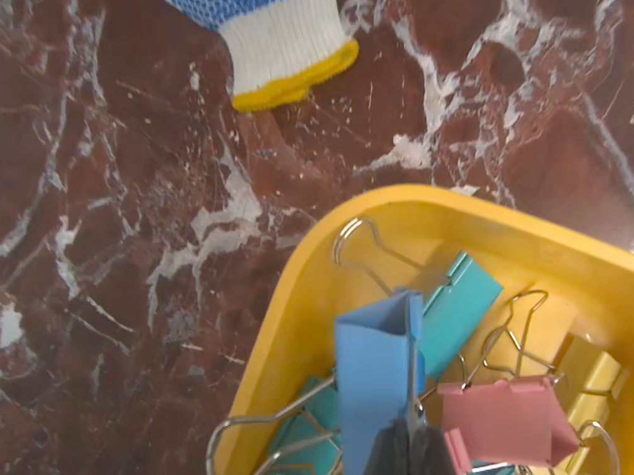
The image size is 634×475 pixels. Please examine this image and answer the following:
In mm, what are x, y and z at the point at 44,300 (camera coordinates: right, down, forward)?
(-140, 30, 266)

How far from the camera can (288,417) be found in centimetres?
18.5

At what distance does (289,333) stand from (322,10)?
0.533ft

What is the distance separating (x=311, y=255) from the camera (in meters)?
0.158

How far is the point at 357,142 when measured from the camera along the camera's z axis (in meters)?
0.224

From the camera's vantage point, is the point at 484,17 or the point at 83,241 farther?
the point at 83,241

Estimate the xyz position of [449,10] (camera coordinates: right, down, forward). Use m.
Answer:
(0.072, -0.117, 0.215)

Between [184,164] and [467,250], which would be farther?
[184,164]

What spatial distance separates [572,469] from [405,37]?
0.710ft

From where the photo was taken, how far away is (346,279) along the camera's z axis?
0.202m

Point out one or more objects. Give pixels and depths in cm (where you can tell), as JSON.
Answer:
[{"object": "blue binder clip", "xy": [374, 358]}, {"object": "pink clip", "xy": [500, 417], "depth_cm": 14.3}]

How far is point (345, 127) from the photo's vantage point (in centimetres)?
22.7

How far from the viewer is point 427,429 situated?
8.9 cm

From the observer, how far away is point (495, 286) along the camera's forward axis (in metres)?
0.180

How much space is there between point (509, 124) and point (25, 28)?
0.288m

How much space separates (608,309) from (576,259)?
5.3cm

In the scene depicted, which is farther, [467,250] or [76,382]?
[76,382]

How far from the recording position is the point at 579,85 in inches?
7.56
